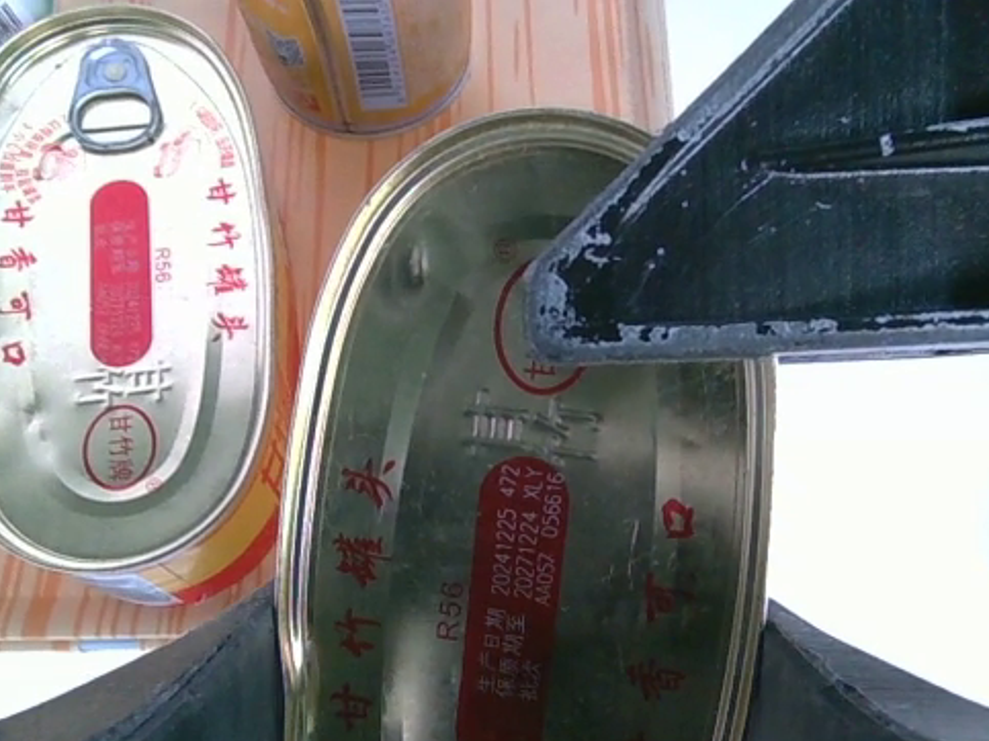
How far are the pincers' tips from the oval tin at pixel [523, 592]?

0.02 metres

